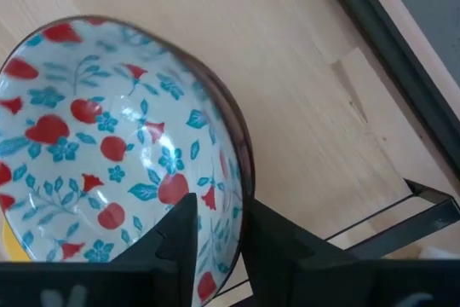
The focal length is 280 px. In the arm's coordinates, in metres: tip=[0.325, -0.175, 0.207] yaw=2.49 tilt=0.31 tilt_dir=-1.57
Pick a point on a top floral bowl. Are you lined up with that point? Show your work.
Top floral bowl: pixel (108, 141)
Going straight down, the gripper lands at: (228, 172)
Gap right in the picture ≈ -0.061 m
Gap up in the picture ≈ 0.022 m
Picture right, in the arm's axes = (cos(yaw), sin(yaw)) = (cos(2.49), sin(2.49)) = (-0.795, 0.606)
Picture up, in the arm's axes = (-sin(yaw), cos(yaw)) = (-0.606, -0.795)
Move = gap right × picture right + gap up × picture up = -0.061 × (-0.795, 0.606) + 0.022 × (-0.606, -0.795) = (0.035, -0.054) m
Target = tip + move = (0.325, -0.175) + (0.035, -0.054) = (0.360, -0.229) m
Distance to move = √(0.035² + (-0.054)²) = 0.064 m
Lined up (within 0.02 m)? 0.064 ≥ 0.02, so no
